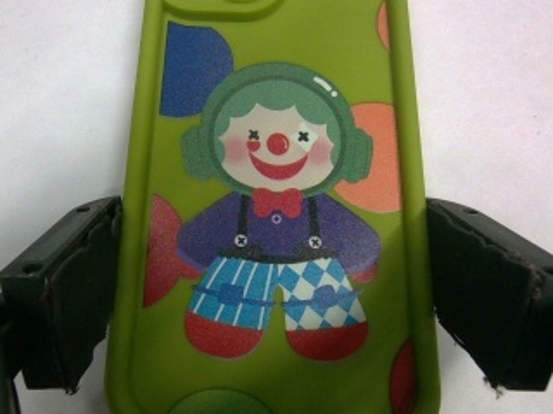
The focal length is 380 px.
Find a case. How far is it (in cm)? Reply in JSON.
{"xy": [273, 313], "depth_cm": 8.0}
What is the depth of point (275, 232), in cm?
8.4
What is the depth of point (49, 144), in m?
0.109
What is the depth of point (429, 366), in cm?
7.7
